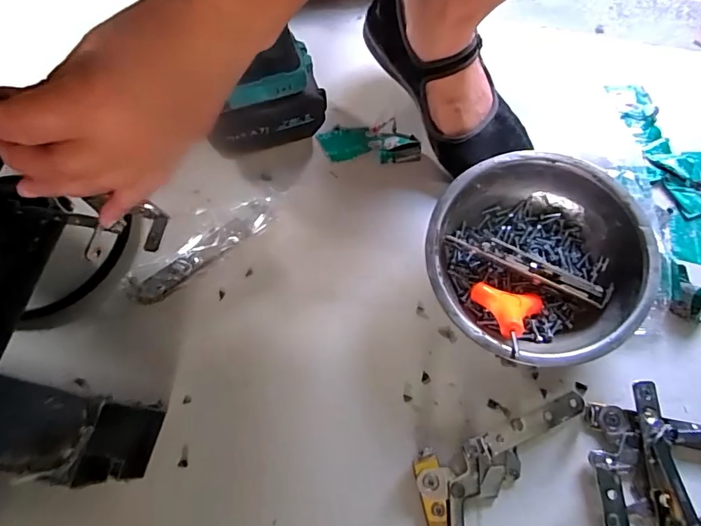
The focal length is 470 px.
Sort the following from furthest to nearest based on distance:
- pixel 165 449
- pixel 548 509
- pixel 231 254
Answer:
pixel 231 254 → pixel 165 449 → pixel 548 509

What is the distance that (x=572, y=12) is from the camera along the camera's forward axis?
0.564 m

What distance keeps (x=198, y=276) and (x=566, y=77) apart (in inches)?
18.69

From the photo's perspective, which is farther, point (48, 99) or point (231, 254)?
point (231, 254)

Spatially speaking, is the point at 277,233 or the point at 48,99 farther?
the point at 277,233

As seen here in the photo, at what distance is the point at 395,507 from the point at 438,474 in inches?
1.69

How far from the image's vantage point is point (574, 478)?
14.53 inches

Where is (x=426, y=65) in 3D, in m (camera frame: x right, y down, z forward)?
(0.071, -0.184, 0.434)

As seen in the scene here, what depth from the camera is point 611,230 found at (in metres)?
0.403

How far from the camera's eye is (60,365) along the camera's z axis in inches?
17.78

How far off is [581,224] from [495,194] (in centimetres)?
8.4

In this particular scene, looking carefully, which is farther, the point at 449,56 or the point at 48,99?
the point at 449,56

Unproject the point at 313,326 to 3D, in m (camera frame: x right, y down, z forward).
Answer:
(-0.032, 0.057, 0.430)

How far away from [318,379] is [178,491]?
14.0 centimetres

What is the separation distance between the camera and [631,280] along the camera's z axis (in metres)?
0.379

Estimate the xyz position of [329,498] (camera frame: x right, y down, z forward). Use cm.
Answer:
(-1.6, 18.6, 38.0)

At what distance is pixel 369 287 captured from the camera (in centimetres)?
43.7

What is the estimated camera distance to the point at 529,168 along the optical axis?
41.6 centimetres

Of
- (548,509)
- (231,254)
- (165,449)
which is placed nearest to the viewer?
(548,509)

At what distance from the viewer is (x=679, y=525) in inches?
13.56

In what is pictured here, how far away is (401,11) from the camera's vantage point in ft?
1.456

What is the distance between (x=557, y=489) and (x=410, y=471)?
11.5 cm

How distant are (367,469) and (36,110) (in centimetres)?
32.9
